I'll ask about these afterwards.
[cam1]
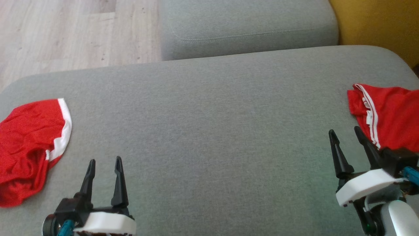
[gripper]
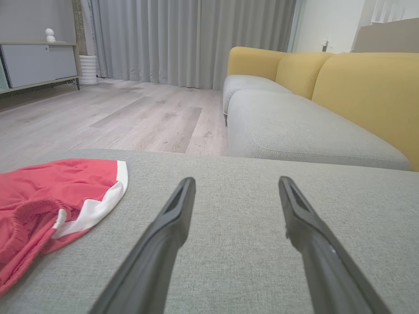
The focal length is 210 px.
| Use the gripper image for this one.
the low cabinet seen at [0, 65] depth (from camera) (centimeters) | 168 |
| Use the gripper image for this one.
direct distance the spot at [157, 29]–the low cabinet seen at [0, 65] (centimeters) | 218 |
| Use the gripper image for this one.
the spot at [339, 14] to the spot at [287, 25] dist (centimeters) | 156 |
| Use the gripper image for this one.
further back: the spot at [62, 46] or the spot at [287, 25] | spot at [287, 25] |
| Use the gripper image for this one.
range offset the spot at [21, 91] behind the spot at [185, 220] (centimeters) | 223 |
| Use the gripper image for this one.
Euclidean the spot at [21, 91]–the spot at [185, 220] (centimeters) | 299 |
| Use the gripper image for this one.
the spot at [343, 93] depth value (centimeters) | 113 |
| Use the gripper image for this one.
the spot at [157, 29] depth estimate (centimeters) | 332 |
